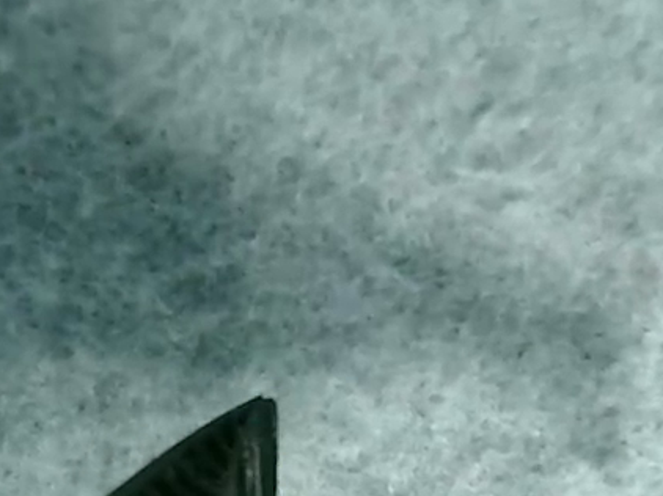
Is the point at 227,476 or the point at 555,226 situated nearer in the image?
the point at 227,476

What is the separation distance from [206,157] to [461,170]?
0.044m

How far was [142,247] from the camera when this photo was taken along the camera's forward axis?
0.126 metres

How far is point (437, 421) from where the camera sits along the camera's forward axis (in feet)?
0.435

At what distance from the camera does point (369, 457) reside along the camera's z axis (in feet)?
0.440

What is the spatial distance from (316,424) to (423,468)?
2.3 centimetres

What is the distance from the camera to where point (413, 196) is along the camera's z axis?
124 mm

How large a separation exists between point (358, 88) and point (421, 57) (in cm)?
1.1

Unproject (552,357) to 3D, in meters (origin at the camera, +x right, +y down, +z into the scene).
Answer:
(0.041, 0.020, 0.130)

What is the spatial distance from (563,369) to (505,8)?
0.064m

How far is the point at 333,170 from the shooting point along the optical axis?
0.123 meters

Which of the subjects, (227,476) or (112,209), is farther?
(112,209)

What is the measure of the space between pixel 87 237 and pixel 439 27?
7.0 centimetres

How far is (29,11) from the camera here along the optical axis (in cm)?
11.7

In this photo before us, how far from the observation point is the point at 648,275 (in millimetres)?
127

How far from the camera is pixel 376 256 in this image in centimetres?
12.6

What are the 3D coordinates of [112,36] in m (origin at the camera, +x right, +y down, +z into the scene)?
(-0.036, -0.034, 0.118)

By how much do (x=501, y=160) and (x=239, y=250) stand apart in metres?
0.048

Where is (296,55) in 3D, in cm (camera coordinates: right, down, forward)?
(-0.6, -3.2, 11.9)

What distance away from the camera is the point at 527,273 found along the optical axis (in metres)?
0.127

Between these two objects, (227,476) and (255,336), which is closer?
(227,476)
